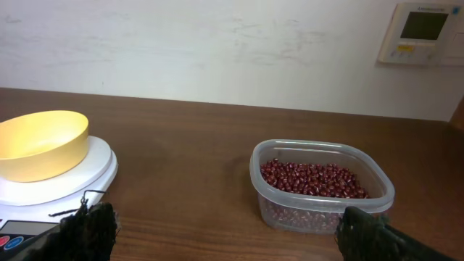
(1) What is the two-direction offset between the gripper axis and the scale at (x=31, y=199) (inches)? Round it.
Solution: The gripper should go 9 in left and 5 in down.
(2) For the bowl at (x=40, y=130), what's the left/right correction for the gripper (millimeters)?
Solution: 283 mm left, approximately.
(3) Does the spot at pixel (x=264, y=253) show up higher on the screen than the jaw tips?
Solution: No.
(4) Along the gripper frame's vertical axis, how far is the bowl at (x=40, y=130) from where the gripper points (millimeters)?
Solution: For the arm to point straight at the bowl at (x=40, y=130), its up/down shift in gripper coordinates is 73 mm down.
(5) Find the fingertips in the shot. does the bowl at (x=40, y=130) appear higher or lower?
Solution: In the shot, the bowl at (x=40, y=130) appears higher than the fingertips.
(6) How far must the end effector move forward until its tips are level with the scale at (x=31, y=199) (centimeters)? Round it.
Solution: About 14 cm along the axis.
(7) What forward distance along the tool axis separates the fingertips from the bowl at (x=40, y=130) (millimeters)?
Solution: That'd be 241 mm.
